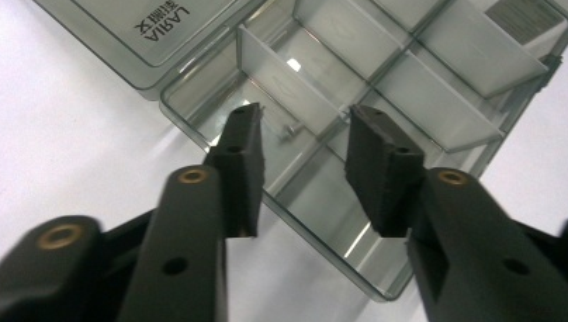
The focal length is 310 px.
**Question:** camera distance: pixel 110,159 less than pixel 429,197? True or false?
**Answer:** False.

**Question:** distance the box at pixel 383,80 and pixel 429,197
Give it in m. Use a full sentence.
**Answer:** In the real scene, the box at pixel 383,80 and pixel 429,197 are separated by 0.118 m, point to point.

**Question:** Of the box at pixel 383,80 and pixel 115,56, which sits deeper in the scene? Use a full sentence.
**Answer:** Looking at the box at pixel 383,80 and pixel 115,56, the one further back is the box at pixel 383,80.

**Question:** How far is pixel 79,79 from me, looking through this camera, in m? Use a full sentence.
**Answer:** The scene depth at pixel 79,79 is 0.164 m.

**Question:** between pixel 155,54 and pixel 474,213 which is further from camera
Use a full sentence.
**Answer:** Checking pixel 155,54 against pixel 474,213, the farther from the camera turns out to be pixel 155,54.

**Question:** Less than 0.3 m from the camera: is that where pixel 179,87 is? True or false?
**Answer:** True.

